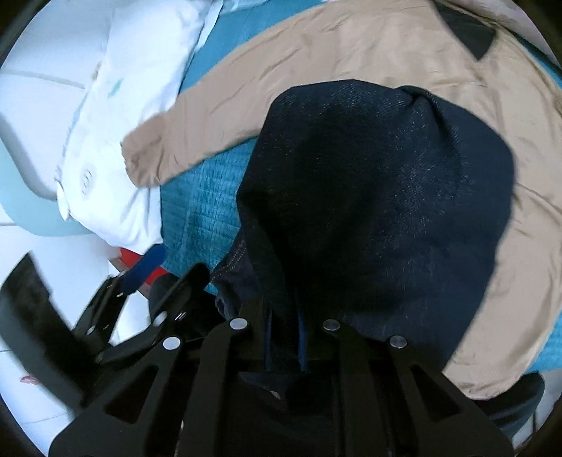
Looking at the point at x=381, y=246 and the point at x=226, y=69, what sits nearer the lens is the point at x=381, y=246.
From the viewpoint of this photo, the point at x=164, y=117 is 0.309 metres away.
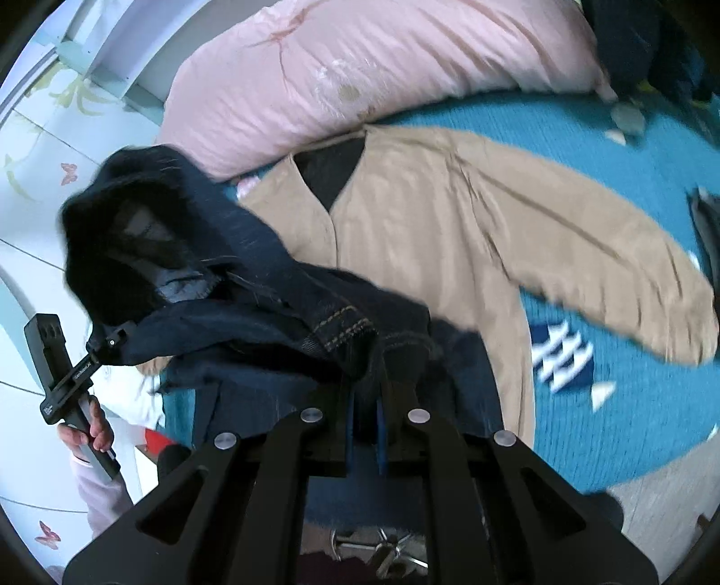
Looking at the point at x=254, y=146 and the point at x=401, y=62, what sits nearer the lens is the point at x=401, y=62.
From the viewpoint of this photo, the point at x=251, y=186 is 0.490 metres away.
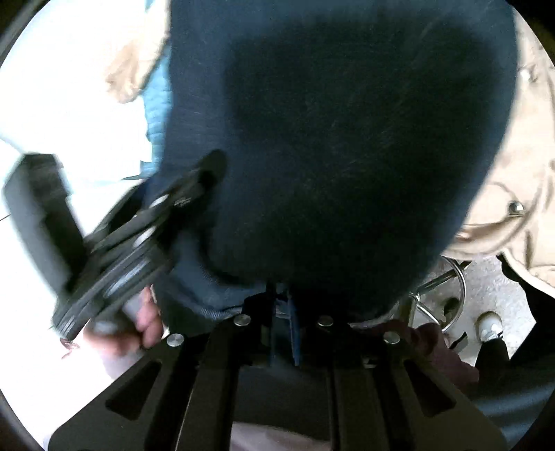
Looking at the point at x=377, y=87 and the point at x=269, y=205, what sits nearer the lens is the point at x=377, y=87.
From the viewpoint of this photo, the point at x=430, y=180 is 0.079 metres away.
